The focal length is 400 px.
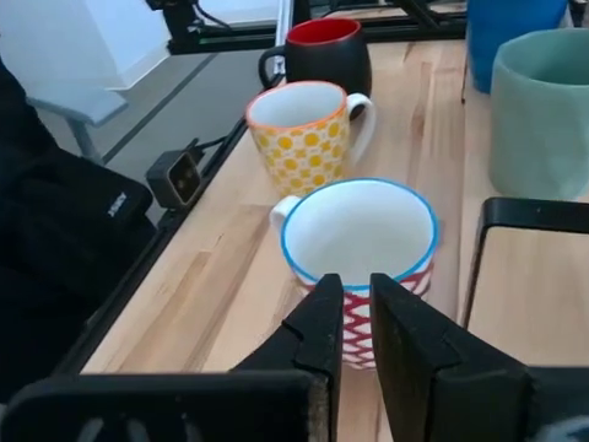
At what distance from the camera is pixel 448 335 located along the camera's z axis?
68 millimetres

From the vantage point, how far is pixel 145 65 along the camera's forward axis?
3.119 metres

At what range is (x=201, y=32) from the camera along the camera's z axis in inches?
31.74

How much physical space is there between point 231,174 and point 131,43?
9.857ft

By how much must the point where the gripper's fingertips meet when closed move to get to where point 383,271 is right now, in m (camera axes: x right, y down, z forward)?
(0.046, 0.017, 0.170)

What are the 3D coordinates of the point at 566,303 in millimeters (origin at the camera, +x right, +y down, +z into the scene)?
(162, 50, 227)

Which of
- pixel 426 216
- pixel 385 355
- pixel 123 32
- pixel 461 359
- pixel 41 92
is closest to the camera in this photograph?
pixel 461 359

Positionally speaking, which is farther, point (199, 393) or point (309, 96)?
point (309, 96)

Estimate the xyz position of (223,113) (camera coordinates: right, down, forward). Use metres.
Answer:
(-0.423, -0.649, 2.441)

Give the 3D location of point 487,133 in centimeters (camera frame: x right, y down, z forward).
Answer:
(18.2, -8.2, 36.4)

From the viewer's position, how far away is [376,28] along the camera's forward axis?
2.295 feet

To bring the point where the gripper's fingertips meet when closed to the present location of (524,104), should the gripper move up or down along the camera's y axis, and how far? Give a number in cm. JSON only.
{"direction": "up", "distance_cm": 9.2}

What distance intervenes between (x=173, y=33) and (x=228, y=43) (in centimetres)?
11.6

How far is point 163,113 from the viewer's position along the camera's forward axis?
261.0cm

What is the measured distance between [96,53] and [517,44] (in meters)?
3.135

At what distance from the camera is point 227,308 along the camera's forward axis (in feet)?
1.081

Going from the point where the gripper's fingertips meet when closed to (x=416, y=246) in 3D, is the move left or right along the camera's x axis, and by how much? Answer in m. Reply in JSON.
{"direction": "right", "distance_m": 0.053}

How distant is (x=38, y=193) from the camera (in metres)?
0.830

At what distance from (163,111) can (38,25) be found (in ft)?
3.143

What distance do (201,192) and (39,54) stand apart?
2985 mm

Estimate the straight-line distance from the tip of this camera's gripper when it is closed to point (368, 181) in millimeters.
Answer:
142

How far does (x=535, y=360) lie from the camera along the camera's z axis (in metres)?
0.207

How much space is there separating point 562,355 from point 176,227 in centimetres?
34.4

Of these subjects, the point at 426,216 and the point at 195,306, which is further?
the point at 195,306

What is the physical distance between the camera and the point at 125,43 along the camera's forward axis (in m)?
2.929

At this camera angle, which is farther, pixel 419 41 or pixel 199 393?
pixel 419 41

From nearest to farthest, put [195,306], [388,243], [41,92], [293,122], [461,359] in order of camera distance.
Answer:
[461,359]
[388,243]
[195,306]
[293,122]
[41,92]
